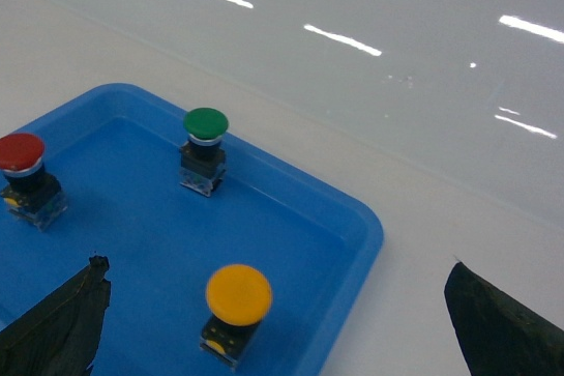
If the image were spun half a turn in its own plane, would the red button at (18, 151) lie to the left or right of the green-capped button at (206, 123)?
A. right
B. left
A. right
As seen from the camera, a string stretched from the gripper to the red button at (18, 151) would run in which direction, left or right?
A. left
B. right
A. left
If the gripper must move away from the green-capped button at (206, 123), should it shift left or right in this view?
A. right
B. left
A. right
